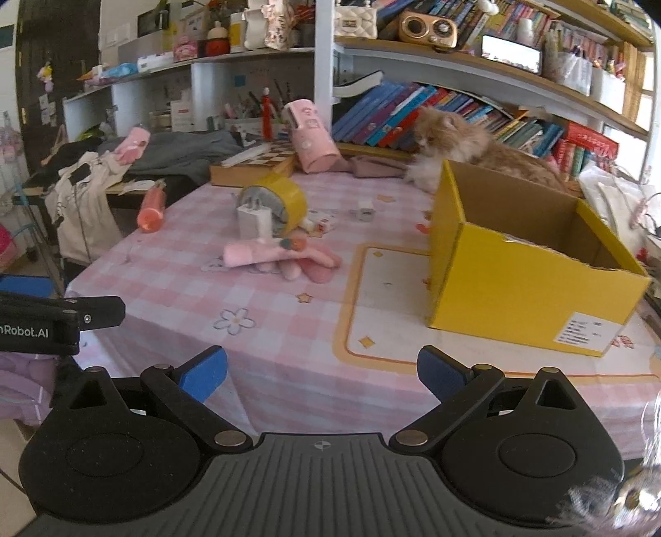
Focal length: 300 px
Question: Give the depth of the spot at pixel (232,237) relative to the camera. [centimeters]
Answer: approx. 42 cm

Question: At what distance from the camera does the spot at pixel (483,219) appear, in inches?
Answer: approx. 16 in

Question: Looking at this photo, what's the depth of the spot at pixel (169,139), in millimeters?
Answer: approx. 705 mm

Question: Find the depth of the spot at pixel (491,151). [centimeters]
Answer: approx. 52 cm

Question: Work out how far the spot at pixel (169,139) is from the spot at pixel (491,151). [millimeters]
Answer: approx. 782 mm

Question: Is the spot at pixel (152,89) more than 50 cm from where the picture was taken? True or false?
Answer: true

